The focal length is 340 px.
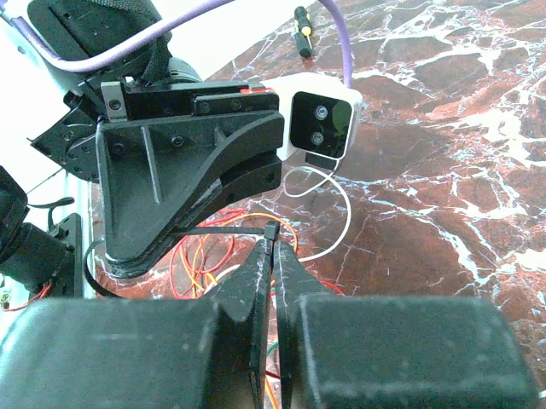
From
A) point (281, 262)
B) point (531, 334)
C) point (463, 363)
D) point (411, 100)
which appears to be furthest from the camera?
point (411, 100)

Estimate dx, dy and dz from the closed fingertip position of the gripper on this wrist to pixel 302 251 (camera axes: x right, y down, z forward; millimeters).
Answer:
(29, 20, 134)

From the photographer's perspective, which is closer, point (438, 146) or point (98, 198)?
point (438, 146)

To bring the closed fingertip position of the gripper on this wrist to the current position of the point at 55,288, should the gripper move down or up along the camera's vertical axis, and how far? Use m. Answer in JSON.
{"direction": "down", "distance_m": 0.076}

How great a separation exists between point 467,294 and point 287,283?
0.549ft

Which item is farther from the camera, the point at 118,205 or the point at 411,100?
the point at 411,100

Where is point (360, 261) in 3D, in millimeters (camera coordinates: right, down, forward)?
(65, 41, 254)

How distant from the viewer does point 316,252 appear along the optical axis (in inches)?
10.88

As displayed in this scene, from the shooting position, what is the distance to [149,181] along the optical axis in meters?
0.159

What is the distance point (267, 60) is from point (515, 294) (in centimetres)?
49.2

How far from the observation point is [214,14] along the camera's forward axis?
2.048ft

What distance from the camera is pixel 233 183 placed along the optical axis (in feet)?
0.620

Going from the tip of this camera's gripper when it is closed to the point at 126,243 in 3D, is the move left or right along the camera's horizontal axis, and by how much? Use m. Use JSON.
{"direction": "left", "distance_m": 0.053}

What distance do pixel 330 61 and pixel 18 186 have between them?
413 mm

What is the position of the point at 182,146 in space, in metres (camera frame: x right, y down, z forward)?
(-0.050, -0.033, 0.182)

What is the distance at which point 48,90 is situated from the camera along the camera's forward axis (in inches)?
8.75

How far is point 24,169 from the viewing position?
637 mm

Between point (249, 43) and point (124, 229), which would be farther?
point (249, 43)

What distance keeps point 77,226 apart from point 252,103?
386mm

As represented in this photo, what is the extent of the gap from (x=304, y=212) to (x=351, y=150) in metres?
0.083

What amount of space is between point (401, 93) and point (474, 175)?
0.141 m

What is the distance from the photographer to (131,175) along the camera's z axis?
0.160 meters

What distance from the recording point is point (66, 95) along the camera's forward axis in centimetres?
22.2

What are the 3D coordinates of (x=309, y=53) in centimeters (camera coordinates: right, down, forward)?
(5.1, -22.9, 49.5)

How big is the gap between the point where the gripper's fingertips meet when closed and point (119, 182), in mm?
73

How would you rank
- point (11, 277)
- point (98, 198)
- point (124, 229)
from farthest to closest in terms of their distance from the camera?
point (98, 198) → point (11, 277) → point (124, 229)

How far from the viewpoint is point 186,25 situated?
615 millimetres
